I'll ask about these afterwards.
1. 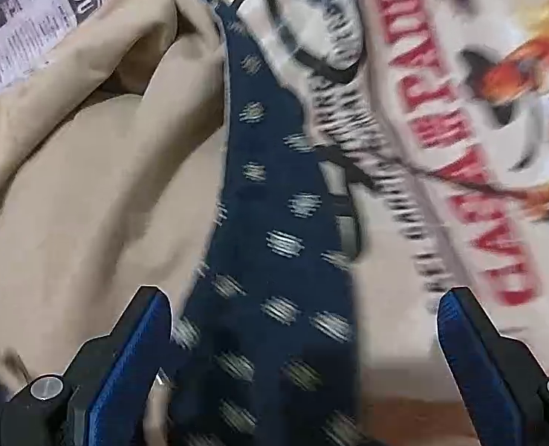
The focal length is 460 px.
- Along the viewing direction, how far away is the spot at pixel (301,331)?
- 15.7 centimeters
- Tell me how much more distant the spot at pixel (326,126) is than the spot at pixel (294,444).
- 10.6 centimeters
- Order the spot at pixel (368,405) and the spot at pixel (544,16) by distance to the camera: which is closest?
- the spot at pixel (368,405)
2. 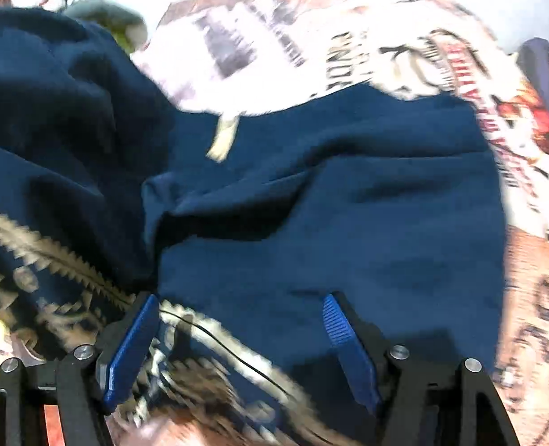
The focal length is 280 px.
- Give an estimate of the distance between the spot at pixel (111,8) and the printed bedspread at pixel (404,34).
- 150.5 centimeters
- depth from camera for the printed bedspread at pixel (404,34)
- 29.9 centimeters
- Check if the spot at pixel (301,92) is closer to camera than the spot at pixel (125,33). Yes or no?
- yes
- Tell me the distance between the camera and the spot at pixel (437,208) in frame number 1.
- 22.5 centimeters
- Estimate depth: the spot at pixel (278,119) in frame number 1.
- 19.8 centimeters
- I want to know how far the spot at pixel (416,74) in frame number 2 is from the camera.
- 28.6 centimeters
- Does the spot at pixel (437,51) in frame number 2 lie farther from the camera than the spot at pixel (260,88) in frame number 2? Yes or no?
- no
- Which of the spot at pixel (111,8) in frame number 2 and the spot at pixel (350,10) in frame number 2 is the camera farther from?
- the spot at pixel (111,8) in frame number 2
